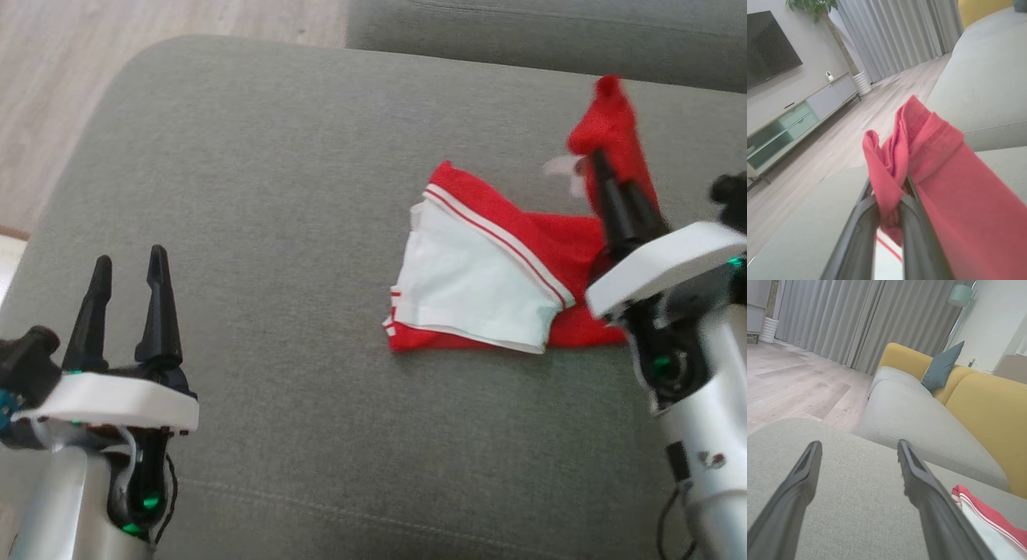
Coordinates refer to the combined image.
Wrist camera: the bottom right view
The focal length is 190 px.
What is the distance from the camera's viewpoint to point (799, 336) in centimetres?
352.5

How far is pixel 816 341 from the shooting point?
11.700ft

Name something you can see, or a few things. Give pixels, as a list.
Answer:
- garment (1001,524)

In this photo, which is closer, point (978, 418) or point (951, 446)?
point (951, 446)

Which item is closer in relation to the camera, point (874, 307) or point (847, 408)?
point (847, 408)

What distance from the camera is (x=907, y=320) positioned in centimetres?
352.4

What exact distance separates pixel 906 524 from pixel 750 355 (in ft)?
7.947

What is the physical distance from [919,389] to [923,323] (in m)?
2.251

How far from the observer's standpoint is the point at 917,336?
142.10 inches

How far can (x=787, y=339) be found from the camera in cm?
353.8

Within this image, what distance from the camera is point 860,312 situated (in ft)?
11.259

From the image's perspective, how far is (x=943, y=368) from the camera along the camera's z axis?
1.915m

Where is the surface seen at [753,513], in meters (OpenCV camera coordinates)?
(-0.158, 0.112, 0.203)

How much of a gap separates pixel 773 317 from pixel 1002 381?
3541 millimetres

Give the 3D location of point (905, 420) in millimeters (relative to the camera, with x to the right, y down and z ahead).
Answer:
(71, 2, 797)

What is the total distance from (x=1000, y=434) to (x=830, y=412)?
1.085 metres

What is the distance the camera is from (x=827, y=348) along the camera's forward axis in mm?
3611

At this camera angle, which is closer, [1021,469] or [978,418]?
[1021,469]
